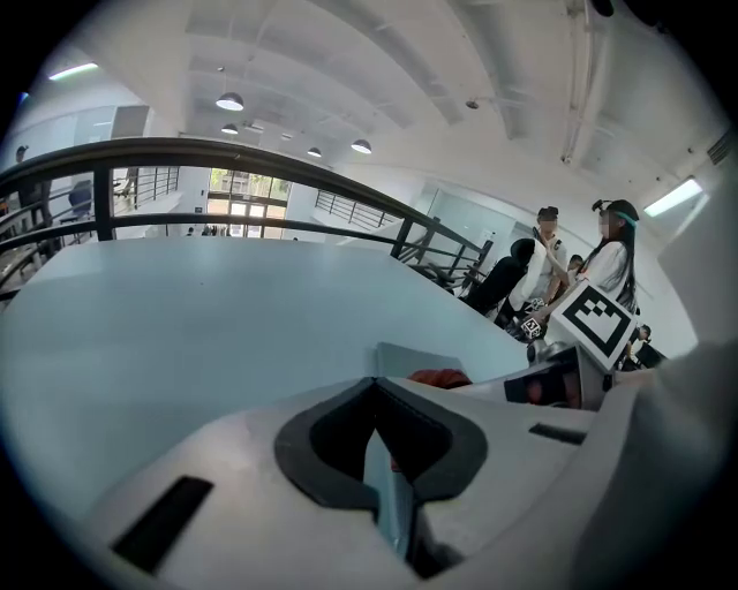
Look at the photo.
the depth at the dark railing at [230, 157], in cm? I'd say 35.5 centimetres.
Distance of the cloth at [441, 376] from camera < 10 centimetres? no
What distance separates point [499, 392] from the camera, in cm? Close to 9.8 centimetres.
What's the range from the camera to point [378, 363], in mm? Point [378, 363] sits about 228 millimetres away.
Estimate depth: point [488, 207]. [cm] 387.2 centimetres from the camera.
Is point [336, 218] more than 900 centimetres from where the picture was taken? no
